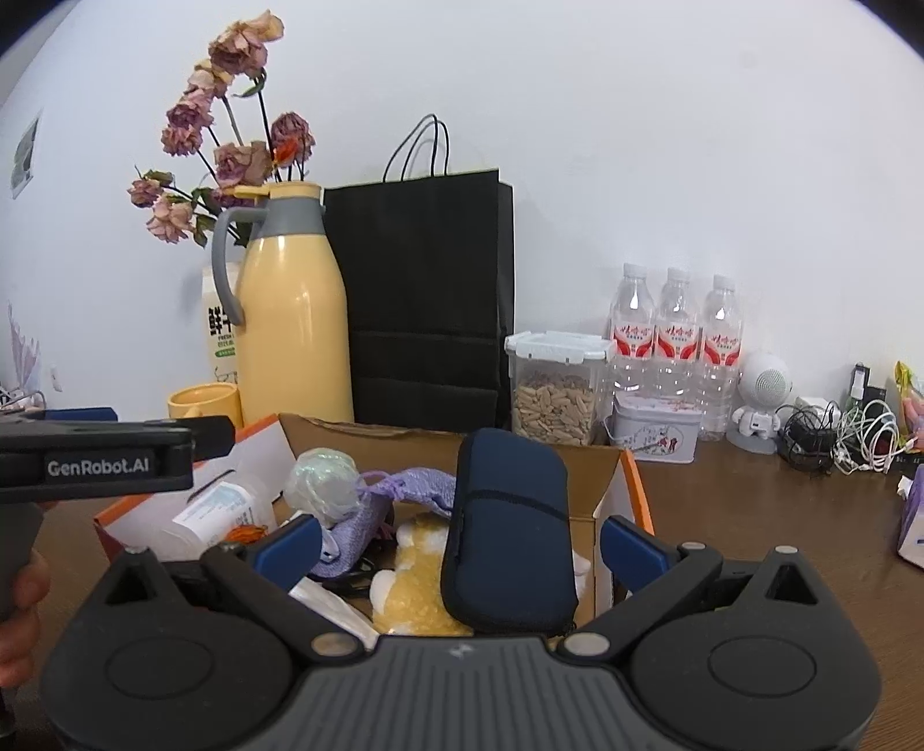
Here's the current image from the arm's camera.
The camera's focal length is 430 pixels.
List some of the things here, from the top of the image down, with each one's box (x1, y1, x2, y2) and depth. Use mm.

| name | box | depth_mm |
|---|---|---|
| black paper bag | [324, 170, 514, 432] | 500 |
| yellow thermos jug | [212, 181, 353, 424] | 415 |
| white plastic bottle | [608, 263, 655, 395] | 516 |
| clear water bottle | [652, 267, 701, 402] | 506 |
| clear water bottle | [699, 274, 743, 440] | 480 |
| clear plastic food container | [505, 332, 614, 445] | 474 |
| yellow mug | [167, 382, 243, 429] | 489 |
| cardboard box | [95, 414, 654, 624] | 338 |
| purple fabric pouch | [311, 468, 455, 579] | 227 |
| yellow plush toy | [370, 513, 472, 636] | 198 |

